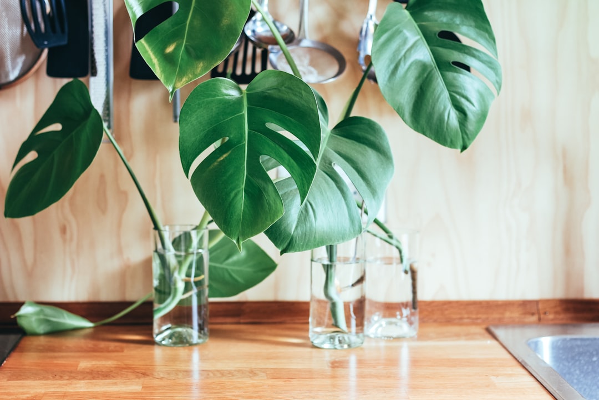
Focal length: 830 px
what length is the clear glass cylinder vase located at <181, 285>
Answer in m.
0.202 m

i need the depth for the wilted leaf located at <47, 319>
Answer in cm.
142.9 cm

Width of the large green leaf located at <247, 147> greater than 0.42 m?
no

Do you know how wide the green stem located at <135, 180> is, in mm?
8 mm

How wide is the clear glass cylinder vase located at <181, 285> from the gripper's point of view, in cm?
9.0 cm

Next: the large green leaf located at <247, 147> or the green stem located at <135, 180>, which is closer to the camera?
the large green leaf

